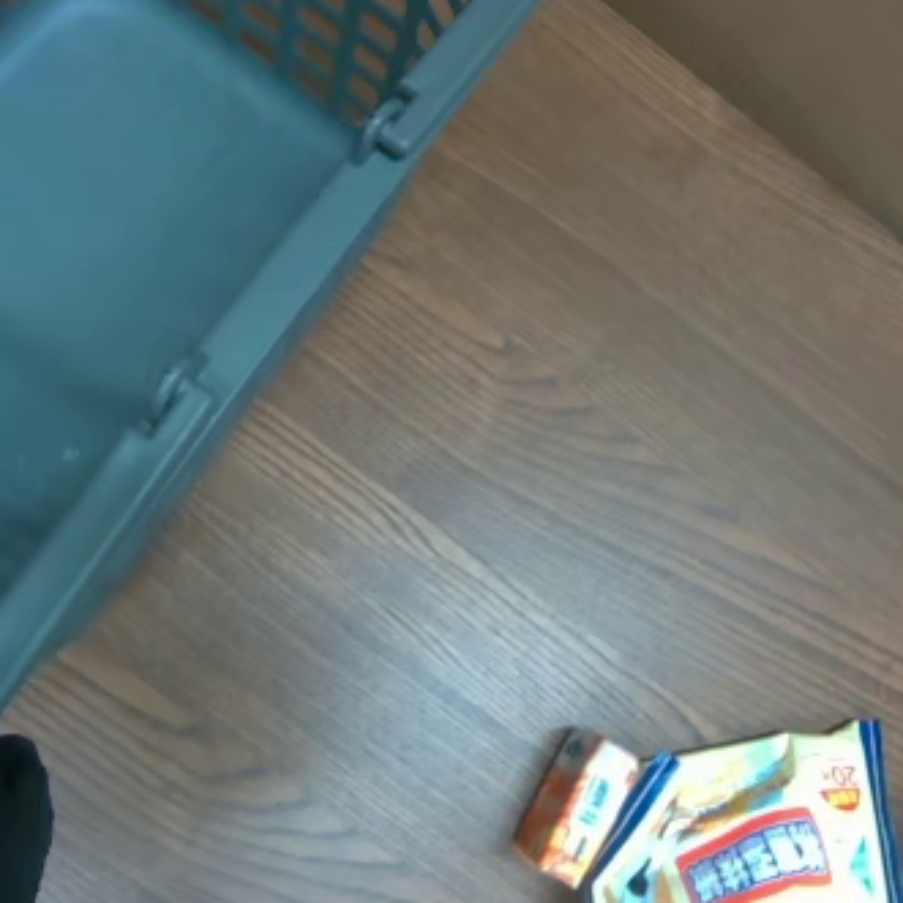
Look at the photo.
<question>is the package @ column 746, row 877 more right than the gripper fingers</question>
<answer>yep</answer>
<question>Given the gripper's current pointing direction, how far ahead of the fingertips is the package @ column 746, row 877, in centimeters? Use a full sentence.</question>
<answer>The forward offset of the package @ column 746, row 877 from the gripper's fingertips along the tool axis is 26.4 centimeters.</answer>
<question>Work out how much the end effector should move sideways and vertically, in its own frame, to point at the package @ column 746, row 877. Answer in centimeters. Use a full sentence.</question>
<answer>To center the package @ column 746, row 877 on the tool axis, the gripper moves 13.4 centimeters right and 33.5 centimeters down.</answer>
